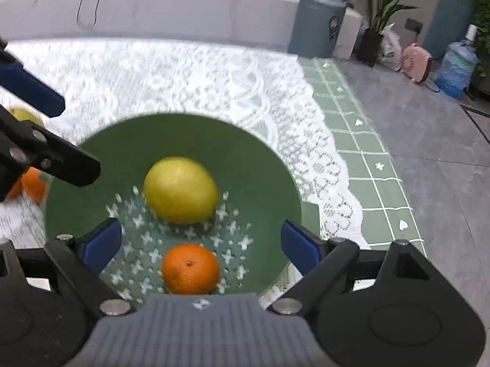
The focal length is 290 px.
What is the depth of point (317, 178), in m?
0.343
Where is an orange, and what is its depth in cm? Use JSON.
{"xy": [191, 268], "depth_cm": 21.3}
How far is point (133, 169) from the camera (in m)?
0.290
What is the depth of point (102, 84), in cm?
45.4
